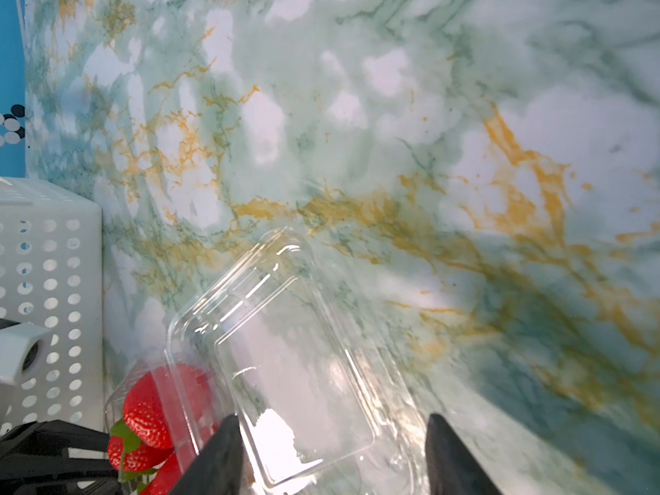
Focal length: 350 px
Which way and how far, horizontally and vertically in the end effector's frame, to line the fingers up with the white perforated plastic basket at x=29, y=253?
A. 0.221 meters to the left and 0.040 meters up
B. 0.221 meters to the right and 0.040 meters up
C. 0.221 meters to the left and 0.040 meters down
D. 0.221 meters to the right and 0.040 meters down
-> C. 0.221 meters to the left and 0.040 meters down
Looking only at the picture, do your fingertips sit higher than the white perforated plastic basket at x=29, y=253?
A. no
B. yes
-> A. no
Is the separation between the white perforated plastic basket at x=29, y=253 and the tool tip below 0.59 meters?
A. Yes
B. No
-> A. Yes
